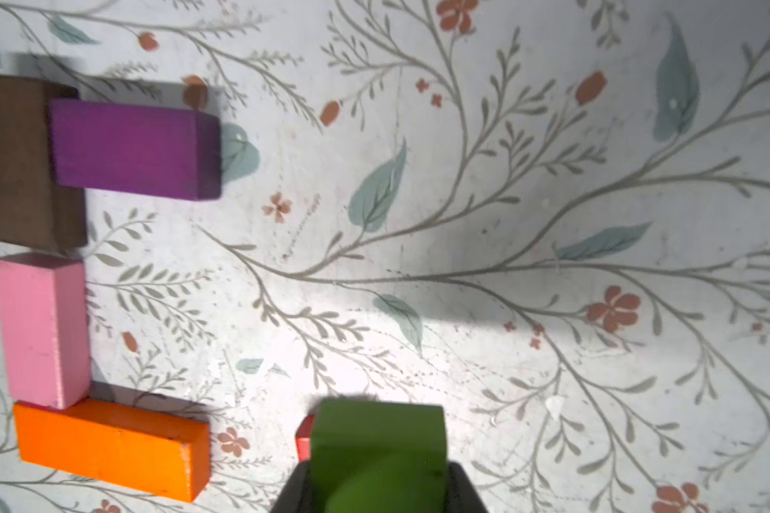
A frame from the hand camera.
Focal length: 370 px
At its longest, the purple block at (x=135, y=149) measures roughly 6.1 cm.
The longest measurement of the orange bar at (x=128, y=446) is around 9.2 cm.
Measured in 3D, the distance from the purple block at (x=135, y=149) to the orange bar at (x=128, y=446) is 11.8 cm.
